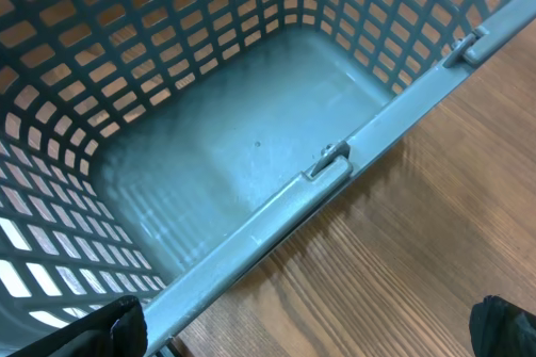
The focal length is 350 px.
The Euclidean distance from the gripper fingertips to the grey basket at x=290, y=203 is 75 mm.
